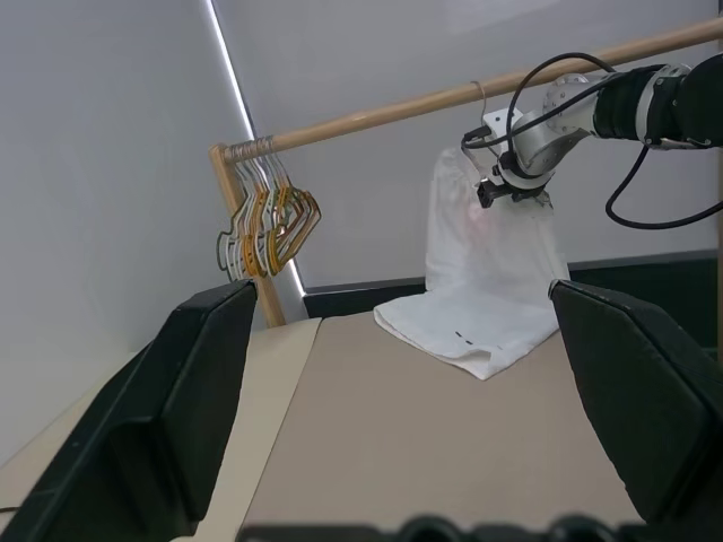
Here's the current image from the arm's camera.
(1) How far is the spot at column 125, row 487 to the spot at column 156, row 364 (metres)? Leave out the unit.
Solution: 0.017
(2) Say how far the spot at column 513, row 139 is from the spot at column 315, row 378. Report lengths in metres. Leave out the unit.
Solution: 0.385
(3) The spot at column 315, row 378 is how far from the camera (metres)? Leave out the unit.
Solution: 0.596
(4) distance from camera to the spot at column 156, row 364 (metres)? Leave out the unit.
Solution: 0.066
